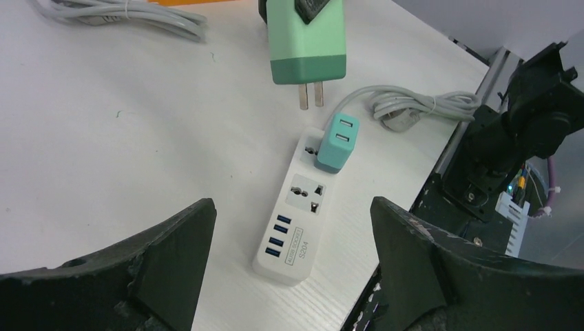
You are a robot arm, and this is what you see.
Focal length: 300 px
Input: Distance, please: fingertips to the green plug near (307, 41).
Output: It measures 8.4 cm.
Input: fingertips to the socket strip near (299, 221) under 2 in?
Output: No.
